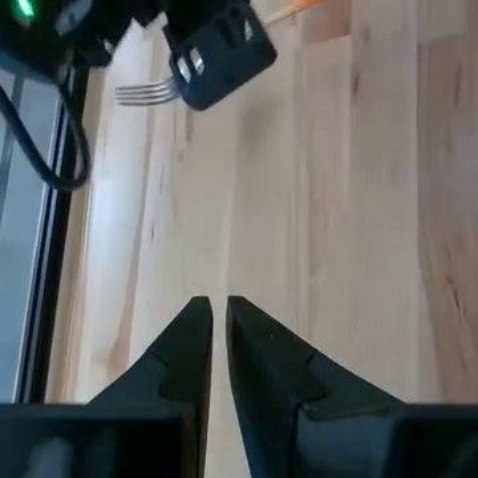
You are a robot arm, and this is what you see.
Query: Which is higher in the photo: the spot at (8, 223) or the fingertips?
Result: the spot at (8, 223)
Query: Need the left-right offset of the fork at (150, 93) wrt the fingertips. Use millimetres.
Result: left 43 mm
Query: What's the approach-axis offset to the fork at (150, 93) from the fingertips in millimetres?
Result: 352 mm
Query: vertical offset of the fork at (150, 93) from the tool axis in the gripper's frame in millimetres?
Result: up 49 mm
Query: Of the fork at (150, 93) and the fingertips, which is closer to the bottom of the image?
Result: the fingertips
